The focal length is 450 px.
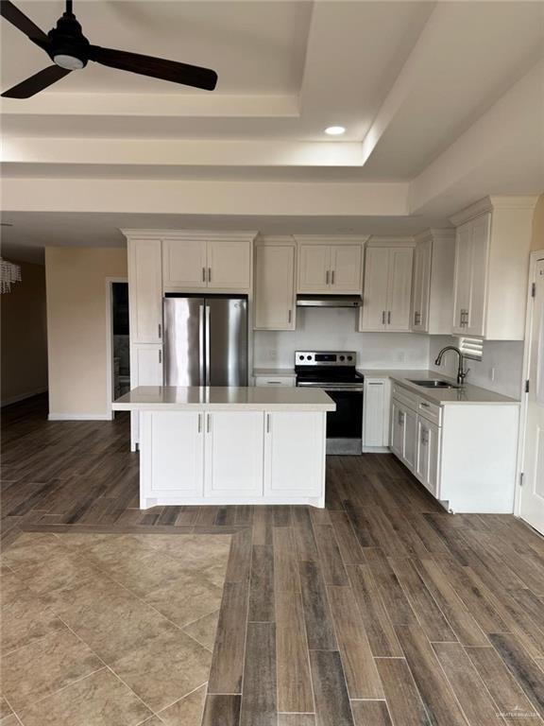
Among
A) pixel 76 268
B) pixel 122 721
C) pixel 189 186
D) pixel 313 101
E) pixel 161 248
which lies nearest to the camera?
pixel 122 721

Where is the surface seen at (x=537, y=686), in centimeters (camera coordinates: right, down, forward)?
(112, 136, 188)

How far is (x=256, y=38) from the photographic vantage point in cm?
230

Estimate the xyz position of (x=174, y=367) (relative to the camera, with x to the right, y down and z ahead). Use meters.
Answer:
(-1.04, 0.05, 4.72)

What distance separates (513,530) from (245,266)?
3505mm

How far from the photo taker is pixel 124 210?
13.1 feet

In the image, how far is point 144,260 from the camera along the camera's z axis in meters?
4.90

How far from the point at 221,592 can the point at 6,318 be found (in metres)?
6.75

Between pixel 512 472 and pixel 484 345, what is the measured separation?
3.88ft

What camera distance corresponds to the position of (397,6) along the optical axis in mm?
1895

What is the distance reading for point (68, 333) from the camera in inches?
252

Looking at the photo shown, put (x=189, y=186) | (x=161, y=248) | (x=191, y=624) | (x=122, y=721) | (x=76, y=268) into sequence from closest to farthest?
(x=122, y=721), (x=191, y=624), (x=189, y=186), (x=161, y=248), (x=76, y=268)

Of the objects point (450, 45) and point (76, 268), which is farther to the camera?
point (76, 268)

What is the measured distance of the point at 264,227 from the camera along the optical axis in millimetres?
4652

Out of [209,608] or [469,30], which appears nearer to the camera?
[469,30]

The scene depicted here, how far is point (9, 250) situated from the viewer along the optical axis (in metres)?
6.53

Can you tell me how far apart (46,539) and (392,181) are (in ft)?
12.9

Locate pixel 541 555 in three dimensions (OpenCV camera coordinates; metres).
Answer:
(1.78, 1.27, 2.94)

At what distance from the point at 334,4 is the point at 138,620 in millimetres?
2996

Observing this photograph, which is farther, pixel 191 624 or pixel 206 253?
pixel 206 253

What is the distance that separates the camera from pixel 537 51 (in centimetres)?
198

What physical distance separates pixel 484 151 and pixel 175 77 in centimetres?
179

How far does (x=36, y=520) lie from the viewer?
3.35 meters
